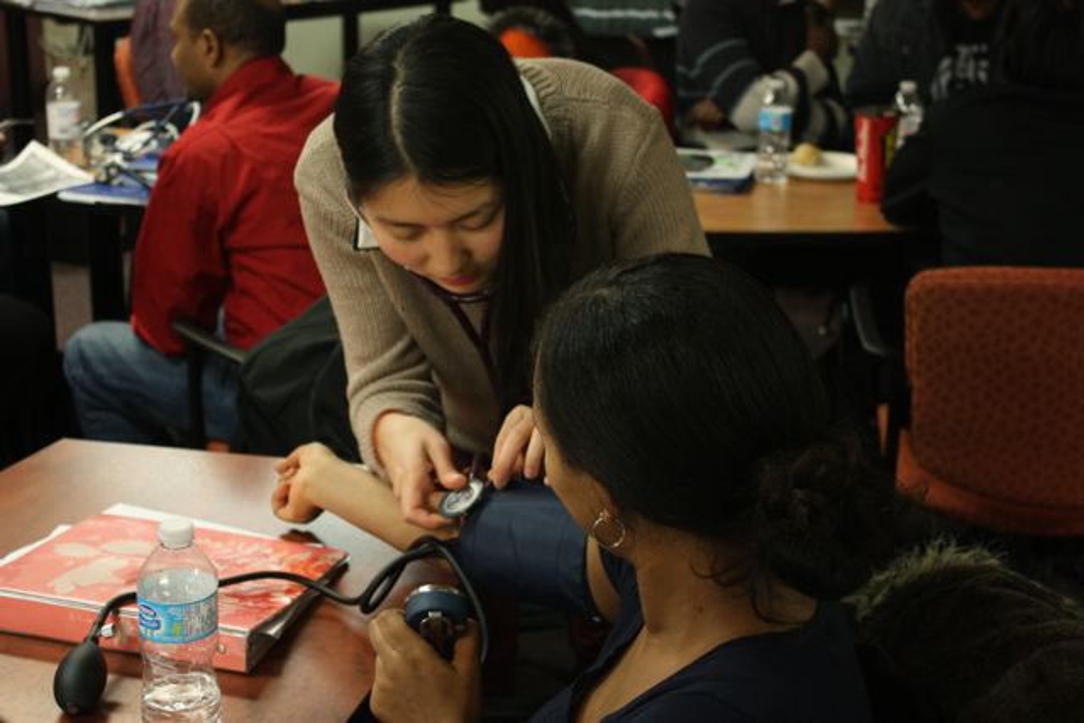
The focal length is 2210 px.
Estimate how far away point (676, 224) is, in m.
2.705
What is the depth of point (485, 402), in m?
2.884
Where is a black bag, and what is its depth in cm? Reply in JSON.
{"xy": [295, 390], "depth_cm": 326.5}
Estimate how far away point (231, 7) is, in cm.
399.0
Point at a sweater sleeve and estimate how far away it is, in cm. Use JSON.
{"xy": [359, 302], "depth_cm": 277.6}
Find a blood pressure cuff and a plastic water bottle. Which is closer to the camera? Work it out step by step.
Blood pressure cuff: pixel (525, 549), depth ≈ 247.2 cm
Plastic water bottle: pixel (774, 132), depth ≈ 452.3 cm
Comparison: 247.2 < 452.3
Answer: blood pressure cuff
